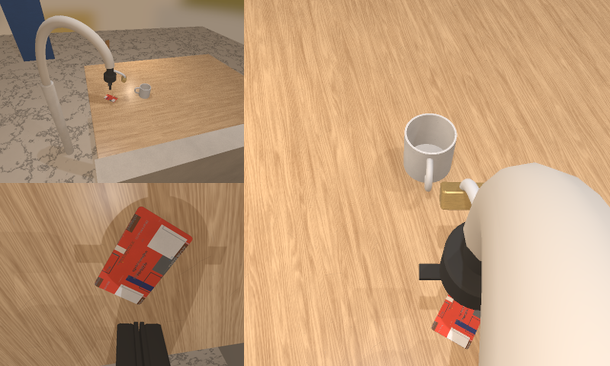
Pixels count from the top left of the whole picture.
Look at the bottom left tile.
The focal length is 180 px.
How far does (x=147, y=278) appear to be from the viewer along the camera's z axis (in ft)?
0.556

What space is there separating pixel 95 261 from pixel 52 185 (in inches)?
2.70

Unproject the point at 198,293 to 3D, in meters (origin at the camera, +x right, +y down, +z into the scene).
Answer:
(0.078, 0.019, 0.179)

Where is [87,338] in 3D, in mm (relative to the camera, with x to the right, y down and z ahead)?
(-43, 79, 217)

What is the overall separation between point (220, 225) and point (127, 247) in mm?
78

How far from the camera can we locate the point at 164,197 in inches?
5.20

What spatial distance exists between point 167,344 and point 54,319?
0.469ft

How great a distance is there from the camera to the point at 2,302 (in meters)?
0.188

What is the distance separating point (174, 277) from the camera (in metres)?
0.170

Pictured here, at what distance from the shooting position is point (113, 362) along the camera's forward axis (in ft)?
0.800

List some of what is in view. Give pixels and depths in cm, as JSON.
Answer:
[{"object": "card", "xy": [142, 256], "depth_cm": 15.7}]

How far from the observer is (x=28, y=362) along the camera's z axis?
0.802 ft

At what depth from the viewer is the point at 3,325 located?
8.12 inches

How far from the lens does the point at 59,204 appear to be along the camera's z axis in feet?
0.444

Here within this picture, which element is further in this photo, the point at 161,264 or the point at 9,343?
the point at 9,343

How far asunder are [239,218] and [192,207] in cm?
4.0
